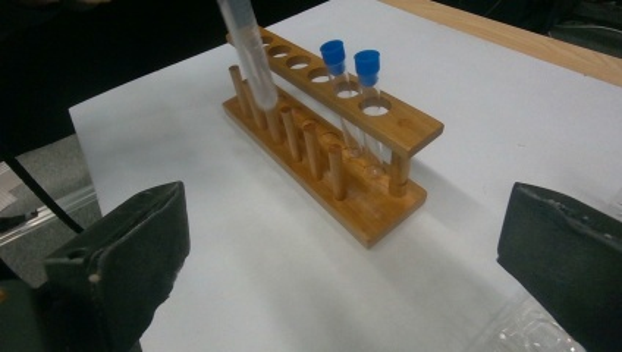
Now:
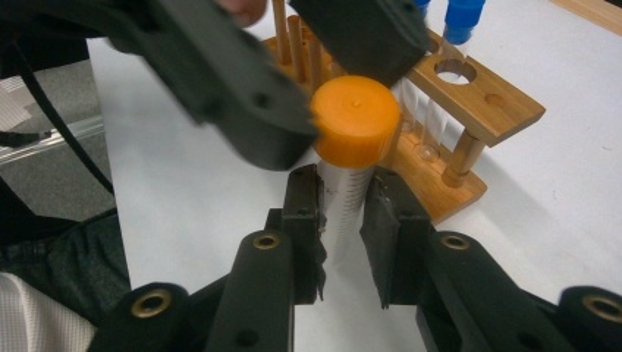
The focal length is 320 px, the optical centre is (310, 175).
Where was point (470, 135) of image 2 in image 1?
[394, 152]
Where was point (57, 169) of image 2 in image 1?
[47, 247]
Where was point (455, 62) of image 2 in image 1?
[373, 98]
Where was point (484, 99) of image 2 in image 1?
[397, 123]
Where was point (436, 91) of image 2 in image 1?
[362, 123]
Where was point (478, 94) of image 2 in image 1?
[393, 121]
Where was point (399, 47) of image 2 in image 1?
moved
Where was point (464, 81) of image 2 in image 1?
[383, 112]
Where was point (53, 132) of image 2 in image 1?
[39, 211]
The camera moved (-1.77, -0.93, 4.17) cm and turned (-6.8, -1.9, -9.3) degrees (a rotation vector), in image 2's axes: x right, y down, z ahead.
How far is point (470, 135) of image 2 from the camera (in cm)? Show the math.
Same point in image 1: (394, 152)
Lens distortion: small
With the camera's turn undone = (394, 152) rotated by (6.8, 1.9, 9.3) degrees = (412, 128)
Shift in x = 412 - 470 = -58 px
Pixels from centre = 412 - 310 = 102 px
Depth = (focal length × move right - pixels from centre × move ahead) / shift = (320 × (-1.77) - 102 × 4.17) / (-58) = (-566.4 - 425.34) / (-58) = -991.74 / (-58) = 17.1 cm
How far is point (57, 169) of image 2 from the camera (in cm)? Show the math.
Same point in image 1: (47, 247)
Lens distortion: small
With the camera's turn undone = (47, 247) rotated by (6.8, 1.9, 9.3) degrees = (62, 166)
Shift in x = 62 - 57 = 5 px, too small to triangulate
Depth by eye ≈ 106.9 cm
